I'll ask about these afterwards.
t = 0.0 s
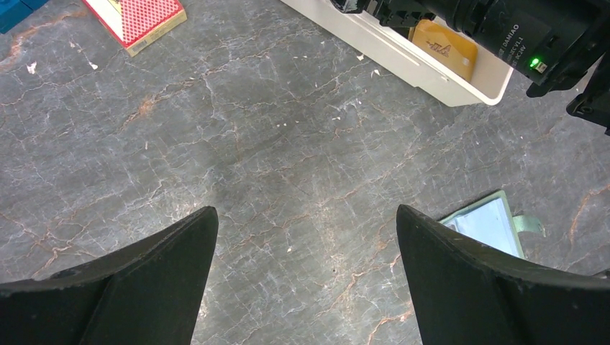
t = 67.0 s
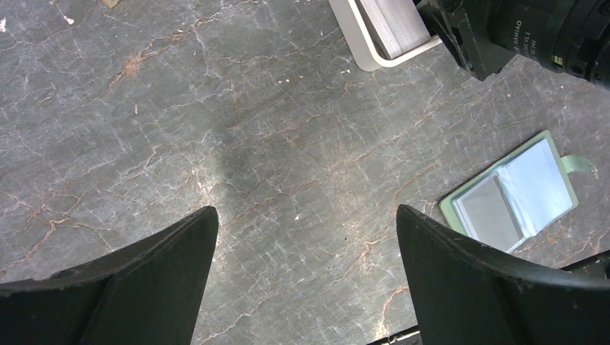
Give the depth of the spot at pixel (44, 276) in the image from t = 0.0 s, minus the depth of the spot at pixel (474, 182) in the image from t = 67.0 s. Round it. -7cm.
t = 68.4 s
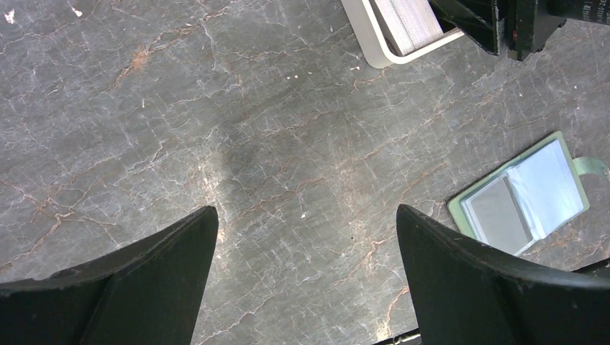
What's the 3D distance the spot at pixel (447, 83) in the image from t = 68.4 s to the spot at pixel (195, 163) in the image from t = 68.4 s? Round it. 26cm.
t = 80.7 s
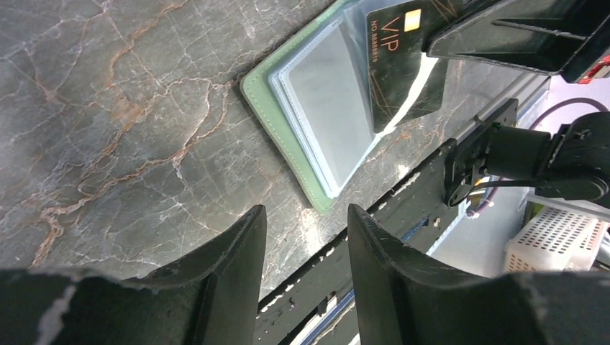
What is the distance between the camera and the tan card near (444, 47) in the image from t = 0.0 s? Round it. 36cm.
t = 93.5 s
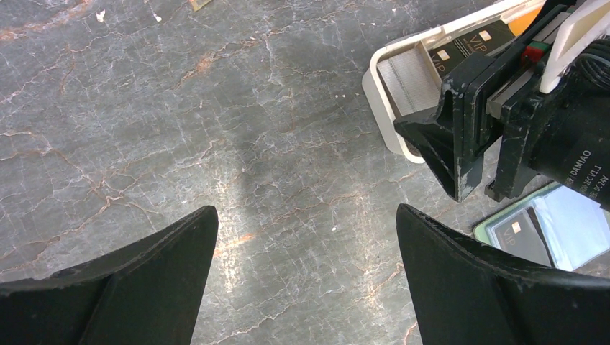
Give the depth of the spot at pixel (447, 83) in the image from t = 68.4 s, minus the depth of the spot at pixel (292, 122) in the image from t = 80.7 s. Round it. 15cm.
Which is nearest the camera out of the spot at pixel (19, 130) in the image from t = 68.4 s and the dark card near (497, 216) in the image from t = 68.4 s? The spot at pixel (19, 130) in the image from t = 68.4 s.
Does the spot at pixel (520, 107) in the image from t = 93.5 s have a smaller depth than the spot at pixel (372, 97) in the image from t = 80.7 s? Yes.
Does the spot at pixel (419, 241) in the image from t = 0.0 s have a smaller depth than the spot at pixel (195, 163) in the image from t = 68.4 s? Yes.
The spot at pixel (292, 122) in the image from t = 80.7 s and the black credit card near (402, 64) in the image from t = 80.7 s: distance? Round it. 8cm.
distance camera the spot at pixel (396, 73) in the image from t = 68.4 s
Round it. 31cm.
